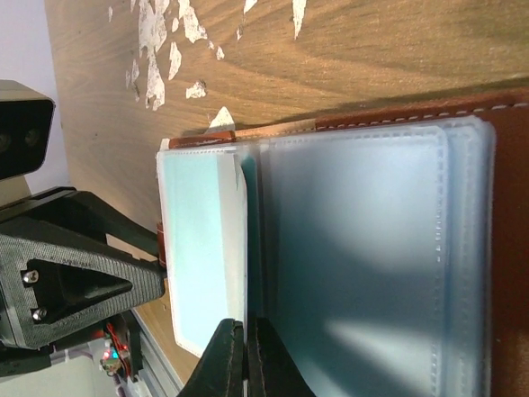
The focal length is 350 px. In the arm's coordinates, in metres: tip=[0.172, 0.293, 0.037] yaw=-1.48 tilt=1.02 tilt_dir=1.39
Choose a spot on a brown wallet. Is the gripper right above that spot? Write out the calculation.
Brown wallet: pixel (506, 108)
Spot straight below the gripper: (294, 320)
Offset right in the image ≈ 0.043 m
Offset up in the image ≈ 0.057 m
Image right, in the arm's axes = (cos(yaw), sin(yaw)) = (cos(-1.48), sin(-1.48)) = (0.091, -0.996)
Image up, in the arm's axes = (-sin(yaw), cos(yaw)) = (0.996, 0.091)
Move = offset right × image right + offset up × image up = 0.043 × (0.091, -0.996) + 0.057 × (0.996, 0.091) = (0.061, -0.038) m
Goal = tip + move = (0.172, 0.293) + (0.061, -0.038) = (0.233, 0.255) m
Distance to move = √(0.061² + (-0.038)²) = 0.072 m
Lined up (within 0.02 m)? 0.072 ≥ 0.02, so no
